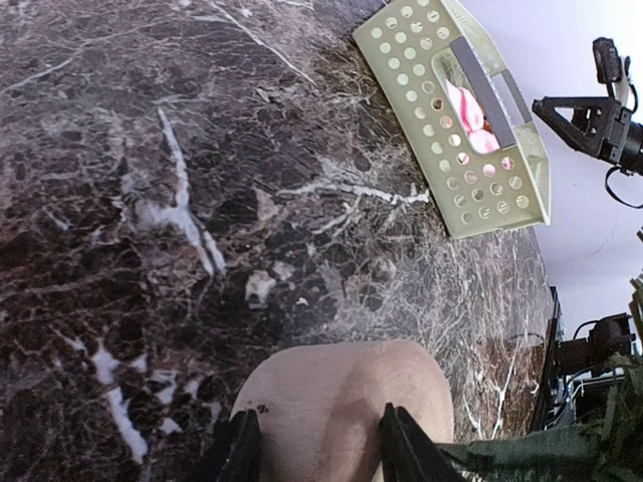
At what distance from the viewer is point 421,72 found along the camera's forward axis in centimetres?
22.2

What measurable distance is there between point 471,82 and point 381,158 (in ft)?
0.269

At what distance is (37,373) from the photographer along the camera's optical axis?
73mm

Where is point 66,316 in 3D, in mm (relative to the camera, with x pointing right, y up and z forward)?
(-74, -22, 84)

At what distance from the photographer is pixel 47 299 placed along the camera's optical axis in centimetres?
8.1

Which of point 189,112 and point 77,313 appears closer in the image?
point 77,313

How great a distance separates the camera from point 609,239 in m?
0.530

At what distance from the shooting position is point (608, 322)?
41.4 cm

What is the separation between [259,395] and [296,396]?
1.5 cm

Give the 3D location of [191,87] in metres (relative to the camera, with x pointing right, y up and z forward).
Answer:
(-0.053, 0.068, 0.135)

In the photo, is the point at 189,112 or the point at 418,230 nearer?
the point at 189,112

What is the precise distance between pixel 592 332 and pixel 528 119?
36.1cm

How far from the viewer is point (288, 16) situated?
0.200 meters

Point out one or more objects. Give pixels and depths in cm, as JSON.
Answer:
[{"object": "tree pot", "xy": [342, 386], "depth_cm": 8.9}]

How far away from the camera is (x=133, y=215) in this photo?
0.351 feet

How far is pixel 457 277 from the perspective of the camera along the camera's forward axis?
0.263 meters

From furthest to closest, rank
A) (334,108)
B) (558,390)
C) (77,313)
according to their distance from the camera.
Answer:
(558,390), (334,108), (77,313)

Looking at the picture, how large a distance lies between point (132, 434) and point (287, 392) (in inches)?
2.07
